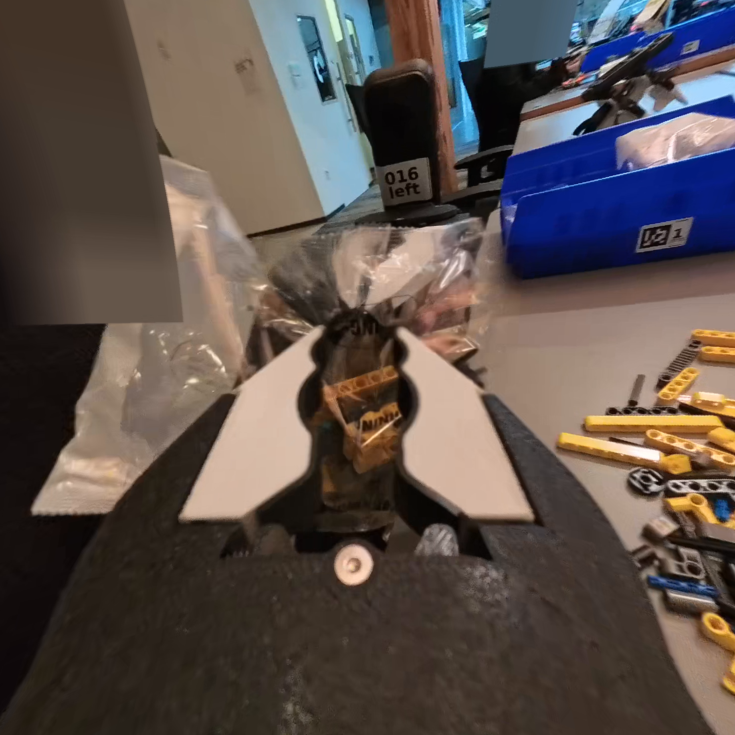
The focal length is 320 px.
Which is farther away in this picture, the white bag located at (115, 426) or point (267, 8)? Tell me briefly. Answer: Point (267, 8), it's more distant.
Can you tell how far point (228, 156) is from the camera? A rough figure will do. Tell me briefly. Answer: The depth is 382 cm.
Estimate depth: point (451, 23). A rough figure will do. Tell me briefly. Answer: The depth is 458 cm.
